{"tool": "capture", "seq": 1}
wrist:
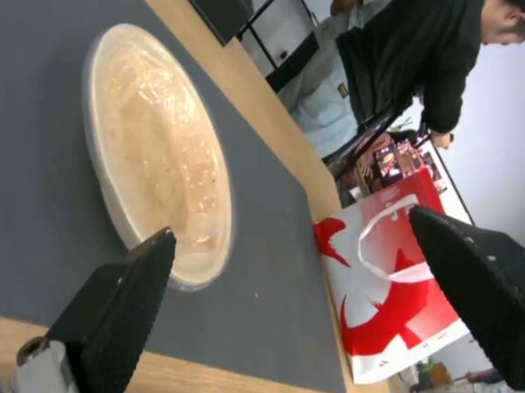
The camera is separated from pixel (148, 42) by 0.302m.
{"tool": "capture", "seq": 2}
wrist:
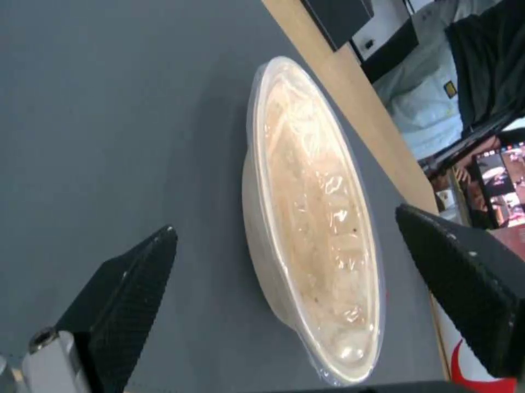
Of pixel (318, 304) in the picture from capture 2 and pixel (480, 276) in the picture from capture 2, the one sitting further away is pixel (318, 304) in the picture from capture 2.
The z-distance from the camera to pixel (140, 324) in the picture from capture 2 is 0.090m.
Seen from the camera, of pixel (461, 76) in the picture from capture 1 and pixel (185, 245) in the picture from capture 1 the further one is pixel (461, 76) in the picture from capture 1.
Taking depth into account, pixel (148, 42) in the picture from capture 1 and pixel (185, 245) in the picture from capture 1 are 0.167m apart.
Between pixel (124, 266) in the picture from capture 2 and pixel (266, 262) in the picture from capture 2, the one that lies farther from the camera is pixel (266, 262) in the picture from capture 2.
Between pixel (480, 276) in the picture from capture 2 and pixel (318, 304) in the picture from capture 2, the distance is 0.163m.
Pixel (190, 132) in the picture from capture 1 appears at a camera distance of 0.329m.
